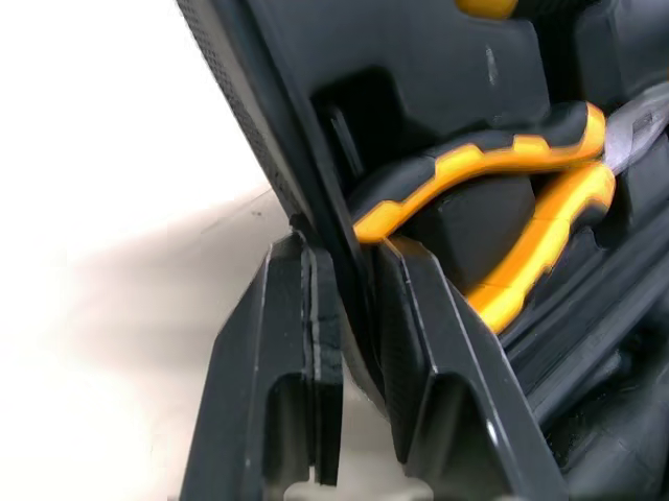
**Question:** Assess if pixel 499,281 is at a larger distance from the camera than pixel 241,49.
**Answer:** Yes.

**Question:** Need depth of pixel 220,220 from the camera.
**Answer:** 22.3 cm.

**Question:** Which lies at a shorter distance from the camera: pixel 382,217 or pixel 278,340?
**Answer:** Pixel 278,340.

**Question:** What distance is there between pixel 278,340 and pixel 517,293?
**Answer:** 6.5 cm.

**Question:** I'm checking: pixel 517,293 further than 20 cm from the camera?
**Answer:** No.

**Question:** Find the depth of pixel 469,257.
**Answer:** 10.1 cm.

